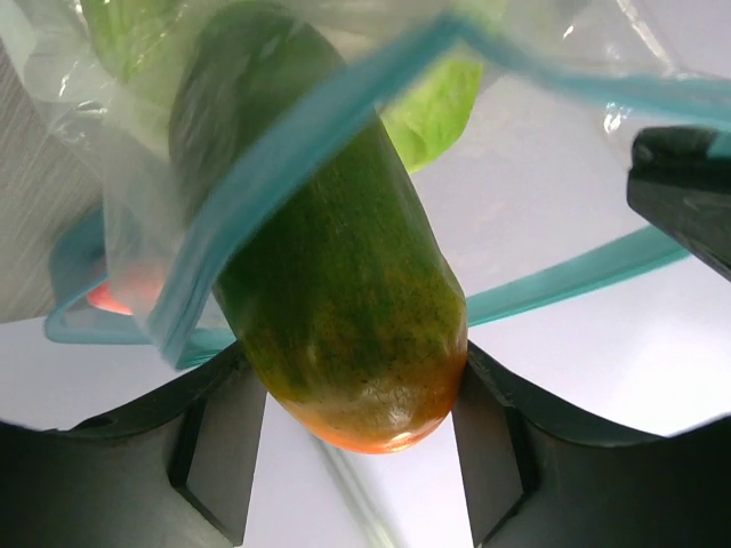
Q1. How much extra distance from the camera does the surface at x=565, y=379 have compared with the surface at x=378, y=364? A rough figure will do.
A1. 0.53 m

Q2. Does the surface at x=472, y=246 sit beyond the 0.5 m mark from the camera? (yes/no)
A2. yes

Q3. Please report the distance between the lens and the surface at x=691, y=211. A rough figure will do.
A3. 0.10 m

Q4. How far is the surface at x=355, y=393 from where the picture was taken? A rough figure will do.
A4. 0.10 m

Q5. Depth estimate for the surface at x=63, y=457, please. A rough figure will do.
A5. 0.05 m

